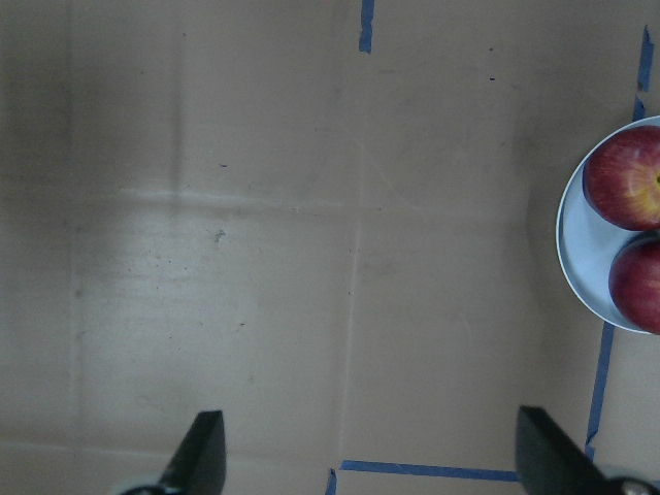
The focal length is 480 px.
Input: The apple at [622, 170] is on the left or the right of the end effector?
a. right b. left
Output: a
Input: remaining TCP advance to the apple at [622, 170]?
a. 92mm b. 198mm c. 424mm d. 43mm
Output: b
